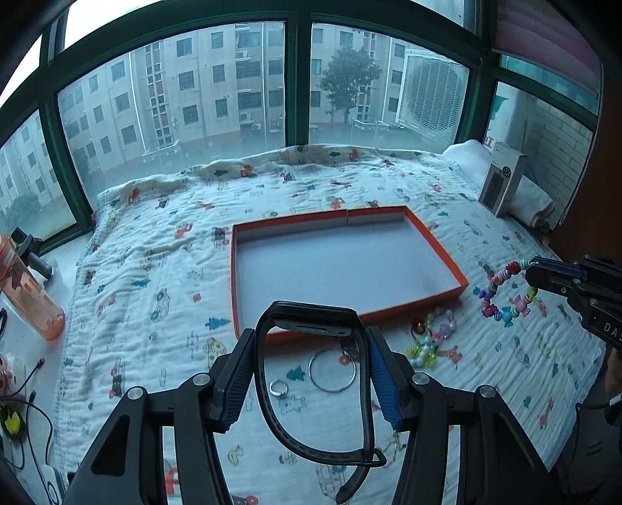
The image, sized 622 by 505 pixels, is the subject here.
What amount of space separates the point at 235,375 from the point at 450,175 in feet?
2.357

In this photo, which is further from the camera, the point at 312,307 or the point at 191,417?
the point at 312,307

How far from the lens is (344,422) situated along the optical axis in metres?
0.192

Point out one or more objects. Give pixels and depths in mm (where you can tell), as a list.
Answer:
- ring (278, 387)
- blanket (155, 272): 314 mm
- hoop earring (331, 371)
- tray (435, 241): 334 mm
- black watch band (311, 392)

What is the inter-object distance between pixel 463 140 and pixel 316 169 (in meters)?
0.593

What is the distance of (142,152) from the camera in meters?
0.408

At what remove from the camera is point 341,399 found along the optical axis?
0.209 meters

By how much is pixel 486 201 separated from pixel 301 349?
0.565 m

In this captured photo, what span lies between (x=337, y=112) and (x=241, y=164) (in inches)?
10.82

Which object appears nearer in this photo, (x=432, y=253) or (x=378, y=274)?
(x=378, y=274)

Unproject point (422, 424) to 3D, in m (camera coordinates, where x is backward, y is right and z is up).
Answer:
(-0.054, 0.033, -0.045)

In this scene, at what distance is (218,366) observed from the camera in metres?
0.085

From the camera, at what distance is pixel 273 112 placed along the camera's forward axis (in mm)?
465

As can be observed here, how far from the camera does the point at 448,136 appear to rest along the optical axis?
0.645 m

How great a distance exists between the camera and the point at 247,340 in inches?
4.18

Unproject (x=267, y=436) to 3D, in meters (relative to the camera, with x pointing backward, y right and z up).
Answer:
(-0.181, -0.041, -0.155)

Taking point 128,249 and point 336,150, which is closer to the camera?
point 128,249

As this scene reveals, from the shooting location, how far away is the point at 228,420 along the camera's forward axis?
0.065 m
